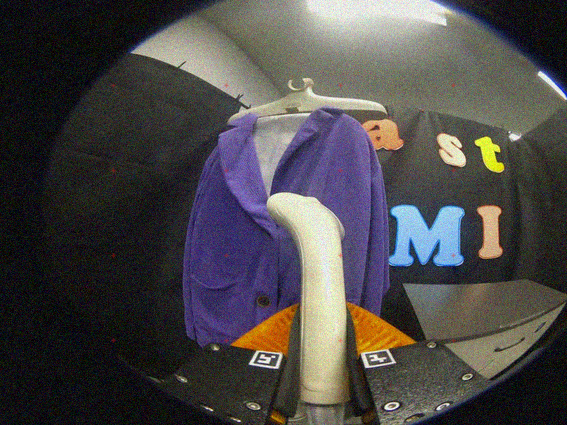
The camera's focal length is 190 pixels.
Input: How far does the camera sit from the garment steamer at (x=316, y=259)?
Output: 127 millimeters.
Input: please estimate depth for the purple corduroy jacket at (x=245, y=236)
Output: 309 millimeters.
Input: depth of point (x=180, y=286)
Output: 789 millimeters.
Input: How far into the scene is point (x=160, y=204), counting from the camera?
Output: 751 millimeters.
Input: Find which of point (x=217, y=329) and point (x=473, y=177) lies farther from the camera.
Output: Point (x=473, y=177).
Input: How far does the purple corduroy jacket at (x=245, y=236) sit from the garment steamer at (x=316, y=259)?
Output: 201 millimeters.
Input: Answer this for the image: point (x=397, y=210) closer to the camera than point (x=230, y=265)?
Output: No.
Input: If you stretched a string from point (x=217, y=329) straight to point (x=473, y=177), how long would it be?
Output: 1165 millimeters.
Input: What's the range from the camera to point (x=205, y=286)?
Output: 331 millimeters.
